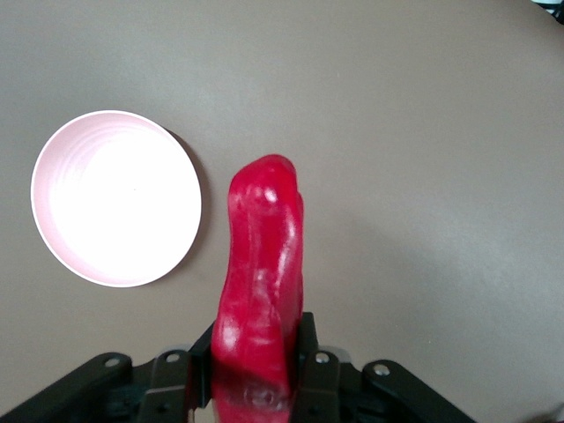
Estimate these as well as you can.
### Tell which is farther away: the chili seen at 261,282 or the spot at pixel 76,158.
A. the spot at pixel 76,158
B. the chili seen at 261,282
A. the spot at pixel 76,158

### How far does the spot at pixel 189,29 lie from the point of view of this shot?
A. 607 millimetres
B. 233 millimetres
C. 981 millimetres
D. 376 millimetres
D. 376 millimetres

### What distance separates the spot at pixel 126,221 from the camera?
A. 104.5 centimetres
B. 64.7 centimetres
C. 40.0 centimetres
C. 40.0 centimetres

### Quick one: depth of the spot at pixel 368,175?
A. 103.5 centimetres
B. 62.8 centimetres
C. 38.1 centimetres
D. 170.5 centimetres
C. 38.1 centimetres

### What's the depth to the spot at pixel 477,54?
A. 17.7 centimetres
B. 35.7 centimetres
B. 35.7 centimetres

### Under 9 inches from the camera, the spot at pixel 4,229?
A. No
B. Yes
A. No

